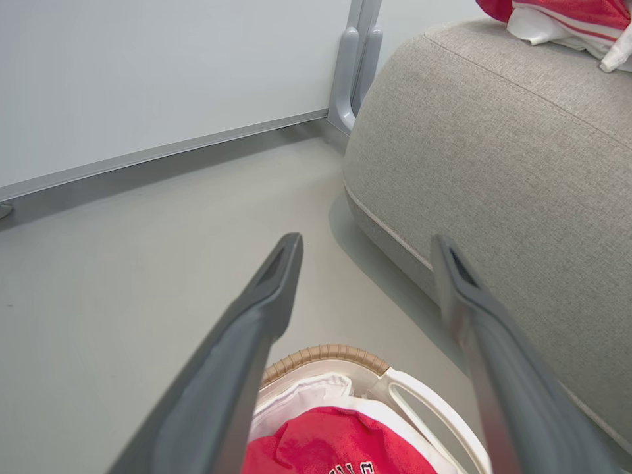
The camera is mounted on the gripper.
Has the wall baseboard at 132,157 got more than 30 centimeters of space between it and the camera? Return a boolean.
true
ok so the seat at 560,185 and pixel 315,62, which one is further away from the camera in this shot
pixel 315,62
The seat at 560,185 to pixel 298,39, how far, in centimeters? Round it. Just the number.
46
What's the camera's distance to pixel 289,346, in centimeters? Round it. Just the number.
41
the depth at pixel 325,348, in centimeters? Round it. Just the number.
26
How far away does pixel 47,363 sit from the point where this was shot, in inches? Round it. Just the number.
14
